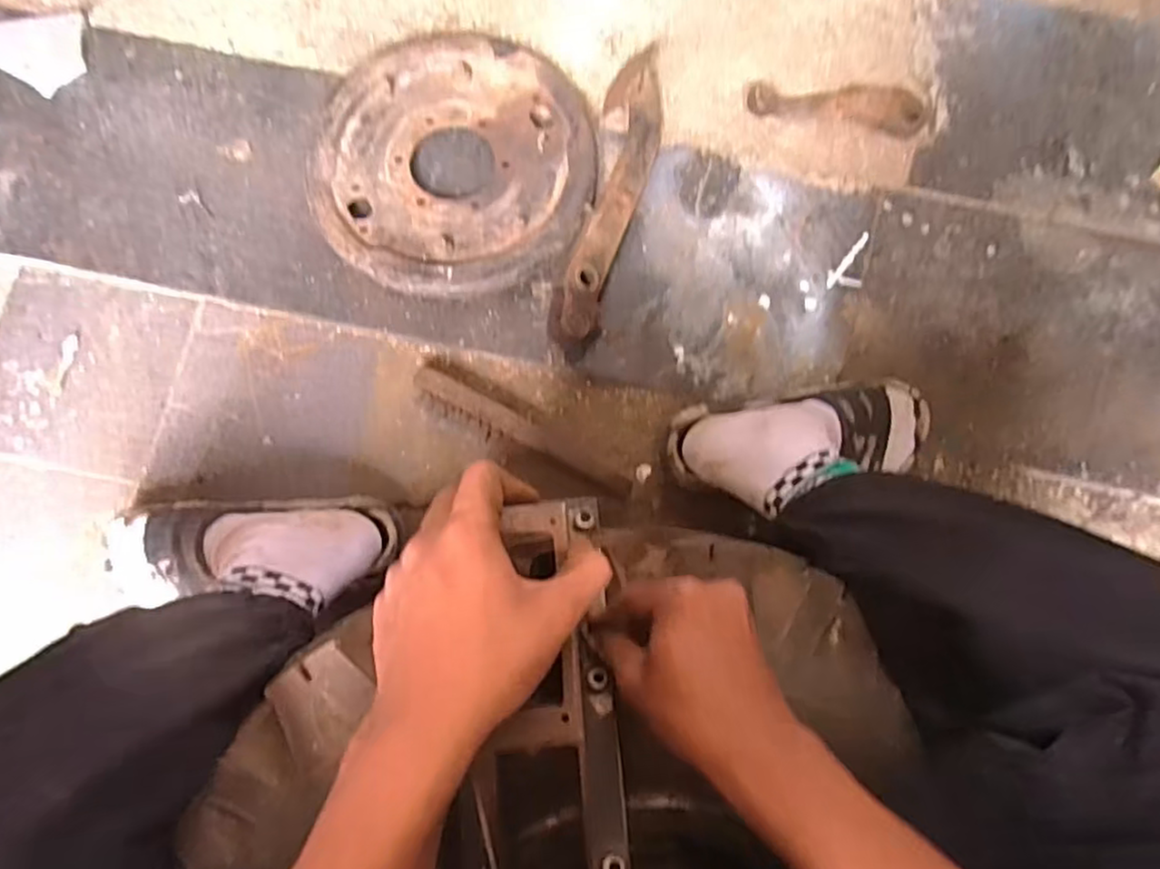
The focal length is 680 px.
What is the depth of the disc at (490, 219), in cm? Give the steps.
Endpoints: (308, 169), (598, 169)
True size ≈ 29.7 cm
Size in the image = 598 − 308 = 290 px
Depth = focal length × true size ÷ size in the image = 680 × 29.7 ÷ 290 = 69.6 cm
